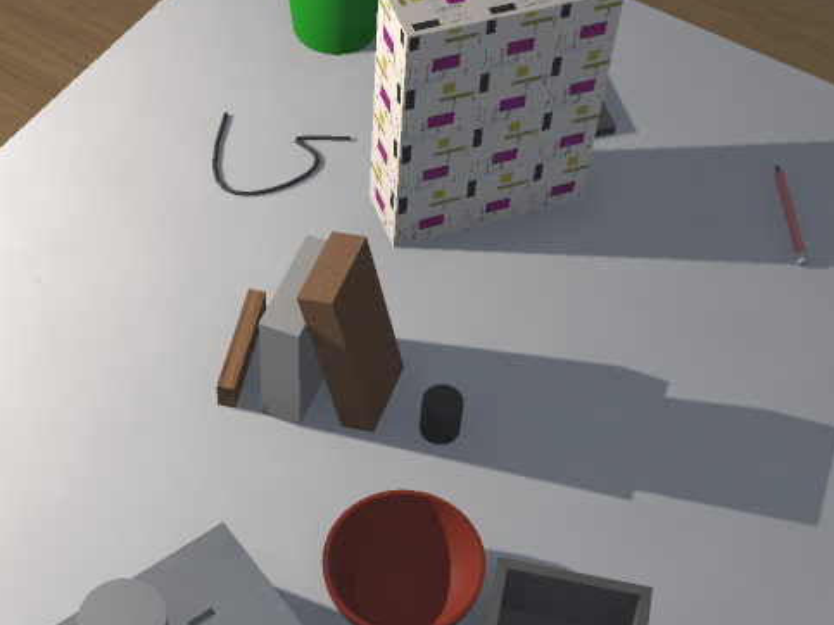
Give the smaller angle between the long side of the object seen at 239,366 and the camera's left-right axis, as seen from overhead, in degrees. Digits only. 79
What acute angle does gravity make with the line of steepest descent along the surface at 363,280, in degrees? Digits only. 14
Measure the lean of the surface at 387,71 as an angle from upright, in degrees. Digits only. 0
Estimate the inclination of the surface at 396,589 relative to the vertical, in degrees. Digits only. 90
